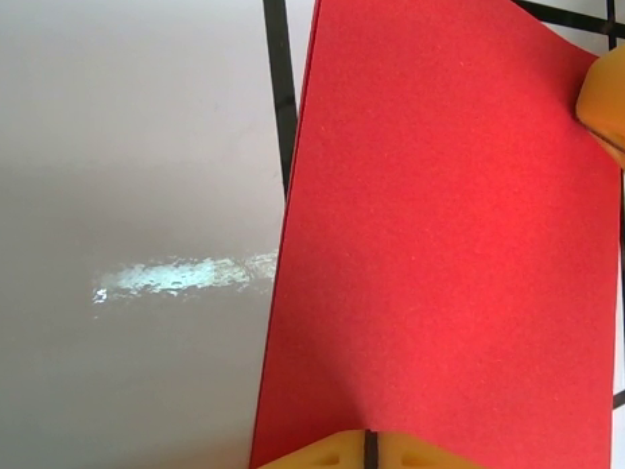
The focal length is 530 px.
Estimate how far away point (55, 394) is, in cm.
6.8
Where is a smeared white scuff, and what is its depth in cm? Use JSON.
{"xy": [181, 275], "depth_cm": 7.7}
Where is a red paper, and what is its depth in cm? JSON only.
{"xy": [443, 302], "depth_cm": 10.7}
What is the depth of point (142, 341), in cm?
7.4
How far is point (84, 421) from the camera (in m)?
0.070
